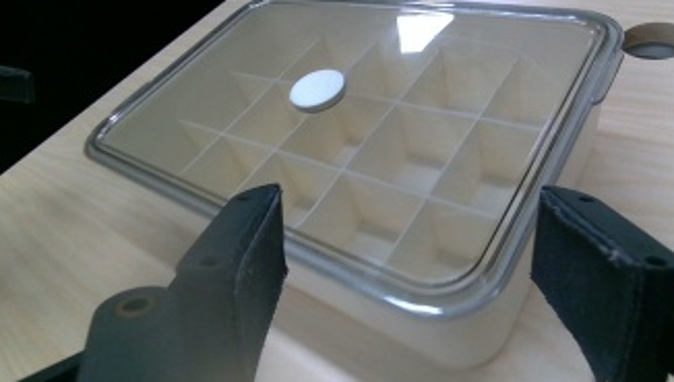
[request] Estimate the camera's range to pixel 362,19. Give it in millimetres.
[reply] roughly 342 millimetres
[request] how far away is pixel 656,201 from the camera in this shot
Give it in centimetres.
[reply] roughly 24 centimetres
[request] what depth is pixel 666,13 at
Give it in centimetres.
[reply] roughly 34 centimetres
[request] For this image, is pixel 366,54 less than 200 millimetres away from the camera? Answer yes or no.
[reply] no
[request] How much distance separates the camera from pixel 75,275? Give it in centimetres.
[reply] roughly 36 centimetres
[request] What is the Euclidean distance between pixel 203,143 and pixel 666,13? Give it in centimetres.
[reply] roughly 38 centimetres
